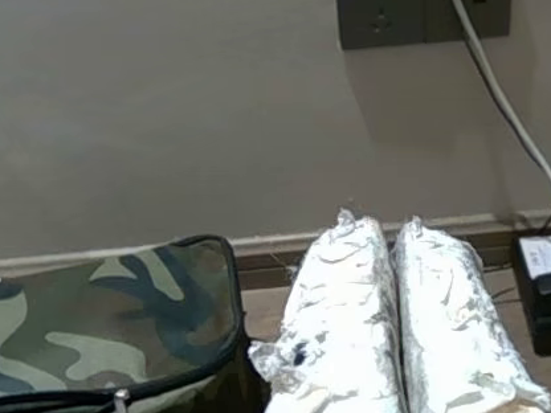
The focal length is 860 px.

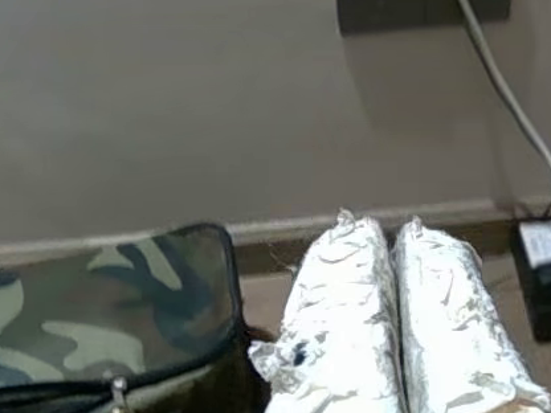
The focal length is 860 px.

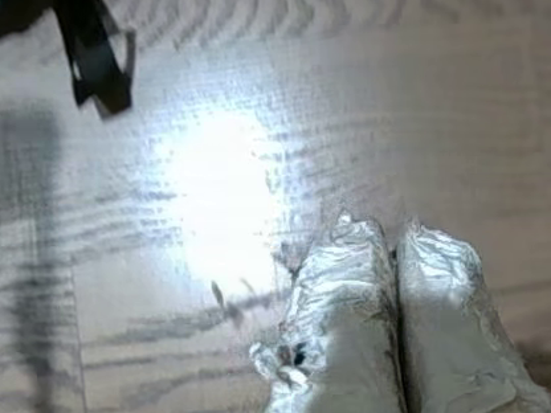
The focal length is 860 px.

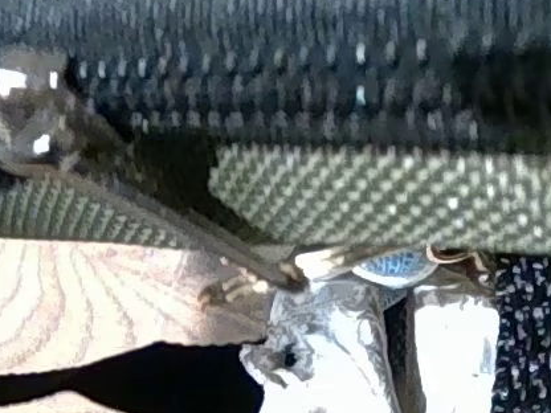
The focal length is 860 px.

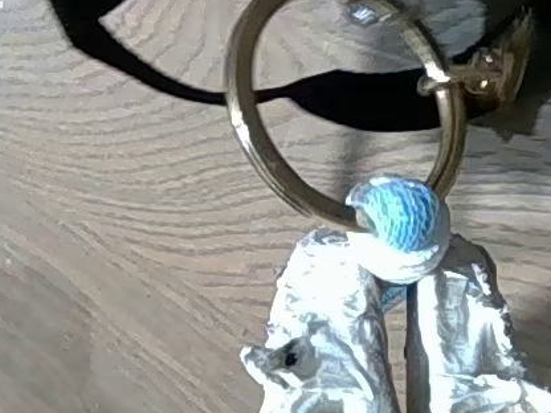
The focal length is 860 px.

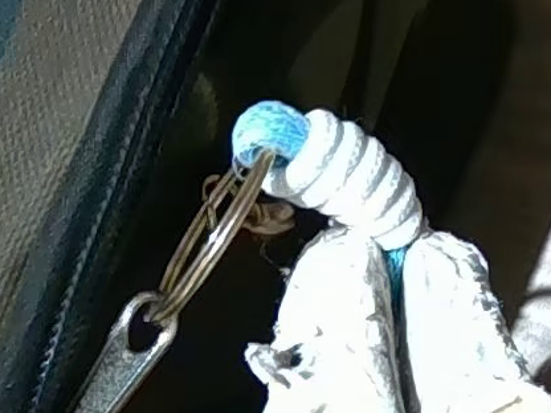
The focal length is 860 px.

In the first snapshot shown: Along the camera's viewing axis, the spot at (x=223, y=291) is 34 in out.
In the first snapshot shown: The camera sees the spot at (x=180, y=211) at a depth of 41 in.
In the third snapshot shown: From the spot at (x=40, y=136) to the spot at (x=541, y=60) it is 13 in.
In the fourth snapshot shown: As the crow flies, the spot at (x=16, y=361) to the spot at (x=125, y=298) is 2 in.
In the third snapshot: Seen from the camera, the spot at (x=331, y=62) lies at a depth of 23 in.
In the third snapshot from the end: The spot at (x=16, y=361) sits 12 in from the camera.
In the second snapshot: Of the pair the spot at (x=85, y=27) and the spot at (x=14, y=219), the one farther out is the spot at (x=14, y=219).
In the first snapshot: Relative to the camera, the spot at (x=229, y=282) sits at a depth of 34 in.
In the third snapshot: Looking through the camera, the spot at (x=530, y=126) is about 22 in away.
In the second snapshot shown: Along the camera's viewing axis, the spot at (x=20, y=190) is 41 in out.
